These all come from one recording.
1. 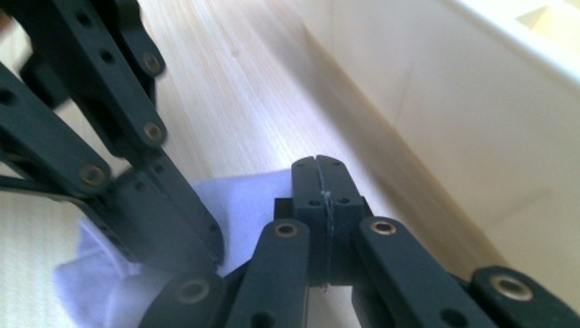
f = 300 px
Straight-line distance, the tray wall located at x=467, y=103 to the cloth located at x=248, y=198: 8 cm.
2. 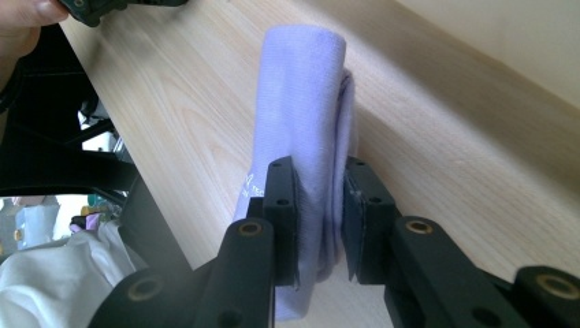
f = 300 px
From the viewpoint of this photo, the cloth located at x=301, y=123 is 9 cm away.
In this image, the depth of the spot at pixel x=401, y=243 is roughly 7 cm.
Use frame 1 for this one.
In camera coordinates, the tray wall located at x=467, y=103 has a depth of 9 cm.
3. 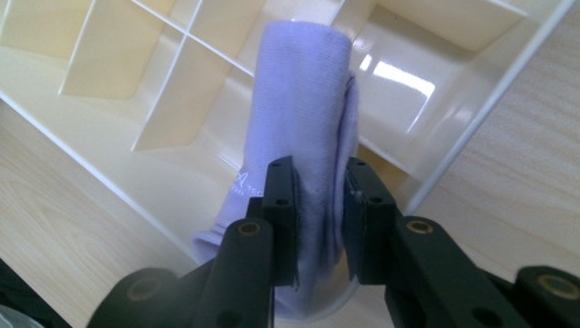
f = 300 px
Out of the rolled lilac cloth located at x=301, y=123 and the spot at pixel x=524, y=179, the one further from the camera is the spot at pixel x=524, y=179.
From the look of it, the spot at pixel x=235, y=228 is 7 cm from the camera.
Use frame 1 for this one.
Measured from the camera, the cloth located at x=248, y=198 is 10 cm away.
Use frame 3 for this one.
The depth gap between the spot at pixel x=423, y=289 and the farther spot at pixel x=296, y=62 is 4 cm.
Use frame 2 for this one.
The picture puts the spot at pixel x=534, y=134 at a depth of 10 cm.
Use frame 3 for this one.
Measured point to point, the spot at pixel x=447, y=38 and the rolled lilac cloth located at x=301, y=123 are 10 cm apart.
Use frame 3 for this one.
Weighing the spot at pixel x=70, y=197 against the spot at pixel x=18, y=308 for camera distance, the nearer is the spot at pixel x=70, y=197.
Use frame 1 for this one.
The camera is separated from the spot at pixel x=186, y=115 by 17 cm.
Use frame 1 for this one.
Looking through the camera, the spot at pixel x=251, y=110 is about 17 cm away.
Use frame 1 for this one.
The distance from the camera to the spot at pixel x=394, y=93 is 13 cm.
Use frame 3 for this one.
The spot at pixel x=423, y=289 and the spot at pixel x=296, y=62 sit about 7 cm from each other.
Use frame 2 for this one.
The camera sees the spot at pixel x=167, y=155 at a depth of 22 cm.
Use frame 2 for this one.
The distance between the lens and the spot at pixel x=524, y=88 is 11 cm.
